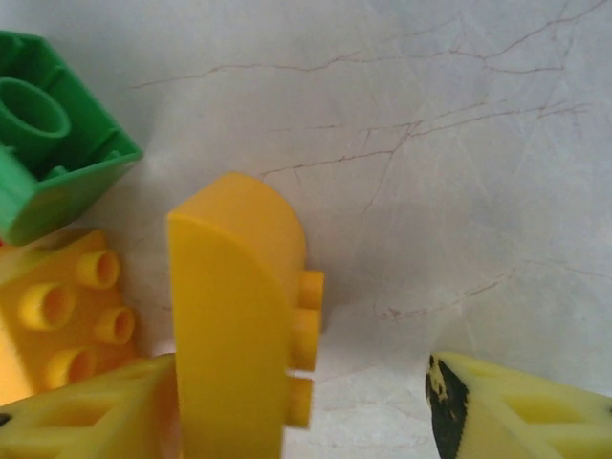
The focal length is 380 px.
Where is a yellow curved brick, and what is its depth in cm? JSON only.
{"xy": [239, 316], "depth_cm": 6.2}
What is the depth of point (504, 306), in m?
0.086
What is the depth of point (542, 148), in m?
0.073
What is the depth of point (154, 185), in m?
0.087
